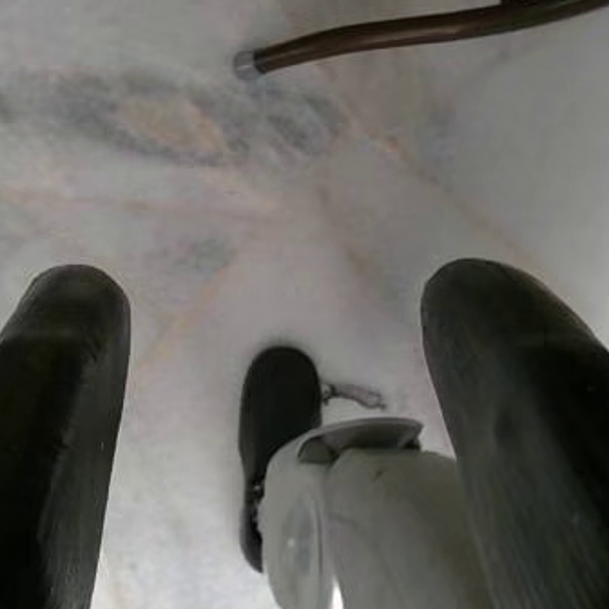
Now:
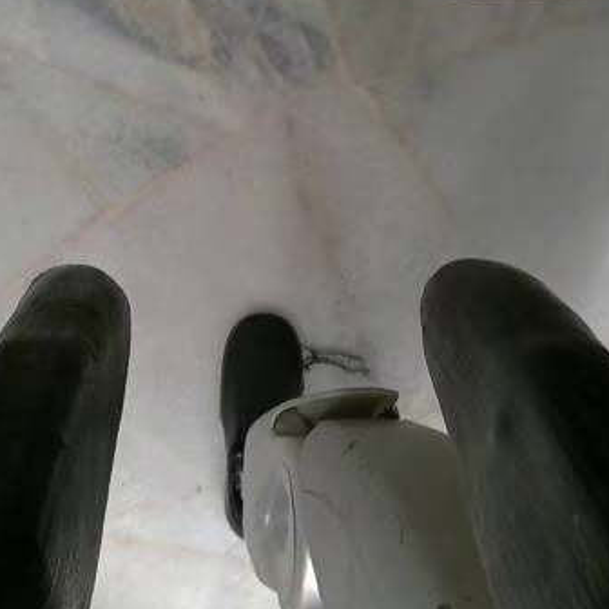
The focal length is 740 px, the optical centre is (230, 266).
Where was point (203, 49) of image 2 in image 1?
[220, 146]
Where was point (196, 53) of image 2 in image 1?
[214, 151]
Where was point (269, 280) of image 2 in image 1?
[342, 347]
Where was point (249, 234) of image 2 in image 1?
[311, 309]
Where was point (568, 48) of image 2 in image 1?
[562, 50]
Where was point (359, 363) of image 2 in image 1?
hidden
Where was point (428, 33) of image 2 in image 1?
[427, 73]
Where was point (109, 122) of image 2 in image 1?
[150, 239]
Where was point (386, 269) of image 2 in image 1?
hidden
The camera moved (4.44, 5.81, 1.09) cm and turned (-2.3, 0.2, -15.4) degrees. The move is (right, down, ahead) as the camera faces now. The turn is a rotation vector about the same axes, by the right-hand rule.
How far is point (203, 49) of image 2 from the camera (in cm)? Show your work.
Match in image 1: (220, 146)
Lens distortion: small
Corrected for the turn = (220, 146) rotated by (2.3, -0.2, 15.4) degrees = (254, 117)
Disparity in y = 117 - 49 = 68 px
Pixels from centre = 117 - 266 = -149 px
Depth = (focal length * move down - pixels from centre * move ahead) / disparity = (740 * 5.81 - (-149) * 1.09) / 68 = (4299.4 - (-162.41)) / 68 = 4461.81 / 68 = 65.6 cm
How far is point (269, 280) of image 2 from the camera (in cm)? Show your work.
Match in image 1: (342, 347)
Lens distortion: small
Corrected for the turn = (342, 347) rotated by (2.3, -0.2, 15.4) degrees = (317, 344)
Disparity in y = 344 - 280 = 64 px
Pixels from centre = 344 - 266 = 78 px
Depth = (focal length * move down - pixels from centre * move ahead) / disparity = (740 * 5.81 - 78 * 1.09) / 64 = (4299.4 - 85.02) / 64 = 4214.38 / 64 = 65.8 cm
